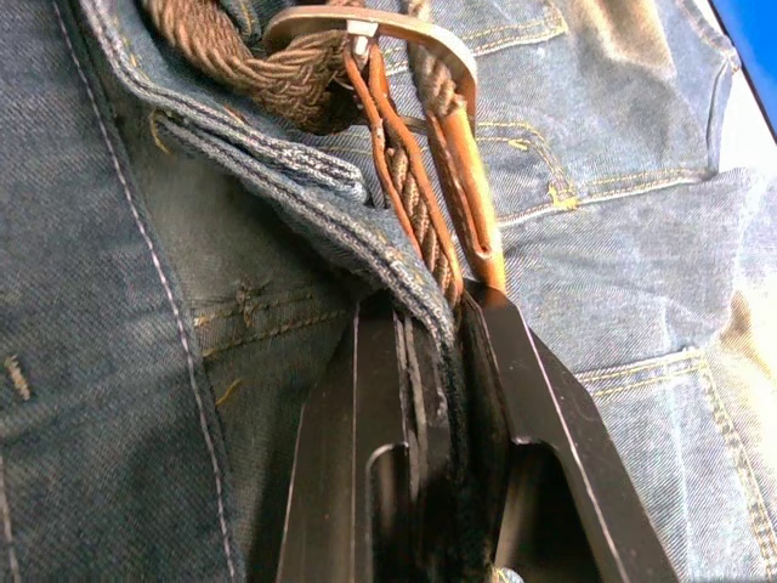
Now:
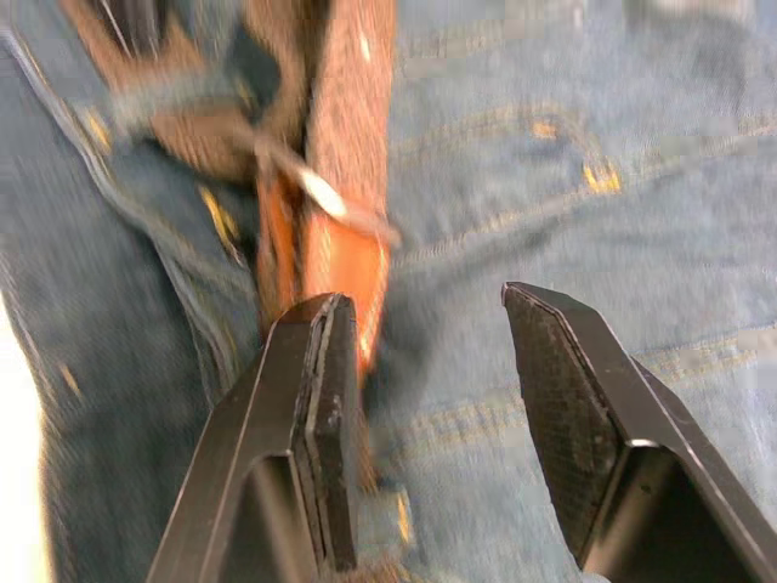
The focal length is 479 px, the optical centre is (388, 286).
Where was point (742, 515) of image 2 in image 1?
on the gripper
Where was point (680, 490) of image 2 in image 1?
on the gripper
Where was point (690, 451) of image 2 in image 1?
on the gripper
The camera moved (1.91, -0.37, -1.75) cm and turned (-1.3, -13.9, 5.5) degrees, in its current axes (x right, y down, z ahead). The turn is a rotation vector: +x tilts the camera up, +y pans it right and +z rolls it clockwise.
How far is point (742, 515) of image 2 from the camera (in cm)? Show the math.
In image 1: it moves with the camera, so can't triangulate
Estimated depth ≈ 5.3 cm
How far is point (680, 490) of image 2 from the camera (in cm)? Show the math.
In image 1: it moves with the camera, so can't triangulate
Estimated depth ≈ 5.6 cm
